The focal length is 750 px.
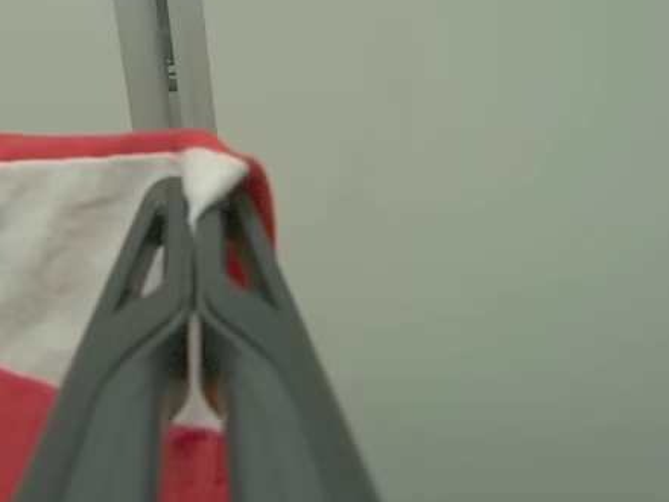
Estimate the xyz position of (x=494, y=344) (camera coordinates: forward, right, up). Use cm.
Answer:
(75.0, 14.1, -8.2)

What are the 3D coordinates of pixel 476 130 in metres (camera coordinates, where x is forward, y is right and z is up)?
(0.675, 0.120, 0.105)

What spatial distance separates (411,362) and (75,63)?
0.425m

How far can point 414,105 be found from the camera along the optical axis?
66.8 cm

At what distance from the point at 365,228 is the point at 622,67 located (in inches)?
9.76

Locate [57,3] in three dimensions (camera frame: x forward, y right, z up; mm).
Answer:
(644, -253, 228)

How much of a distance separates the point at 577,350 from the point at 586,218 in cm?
12.5

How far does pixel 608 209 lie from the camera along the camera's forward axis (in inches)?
27.54

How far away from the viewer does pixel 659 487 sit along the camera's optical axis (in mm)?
801

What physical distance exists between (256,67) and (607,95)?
28.9cm

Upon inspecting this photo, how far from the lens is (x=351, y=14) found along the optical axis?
64.0 cm

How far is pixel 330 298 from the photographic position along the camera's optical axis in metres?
0.736

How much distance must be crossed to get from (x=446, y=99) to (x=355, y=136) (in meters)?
0.082

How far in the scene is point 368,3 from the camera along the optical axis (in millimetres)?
637

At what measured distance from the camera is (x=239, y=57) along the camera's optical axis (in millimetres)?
653

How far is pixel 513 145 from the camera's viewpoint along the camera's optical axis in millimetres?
680

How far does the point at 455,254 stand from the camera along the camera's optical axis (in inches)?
28.26
